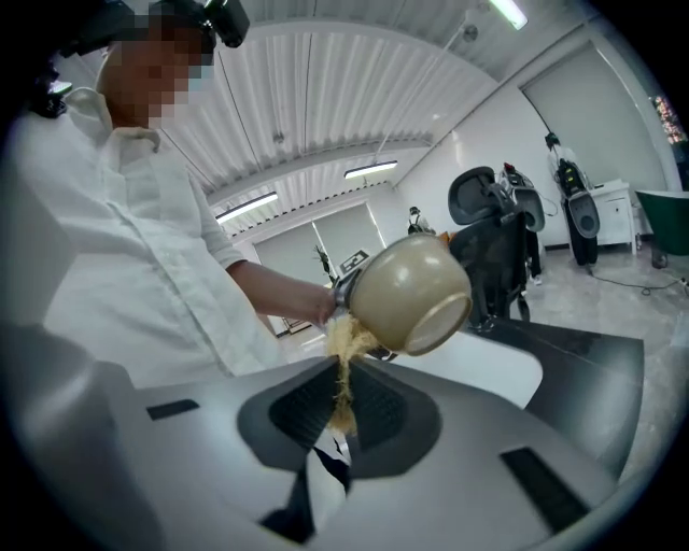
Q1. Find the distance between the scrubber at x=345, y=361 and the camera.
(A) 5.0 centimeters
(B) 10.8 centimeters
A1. B

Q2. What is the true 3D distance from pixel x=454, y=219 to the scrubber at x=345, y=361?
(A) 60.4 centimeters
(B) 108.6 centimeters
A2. A

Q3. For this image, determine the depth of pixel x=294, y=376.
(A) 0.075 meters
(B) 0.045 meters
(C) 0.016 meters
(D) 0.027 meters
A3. A

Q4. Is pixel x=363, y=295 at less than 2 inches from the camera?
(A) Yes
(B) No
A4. B

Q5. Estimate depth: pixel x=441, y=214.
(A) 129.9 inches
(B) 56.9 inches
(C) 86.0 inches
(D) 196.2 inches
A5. A

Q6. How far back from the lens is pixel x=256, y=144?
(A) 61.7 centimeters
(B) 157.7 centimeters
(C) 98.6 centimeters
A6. B

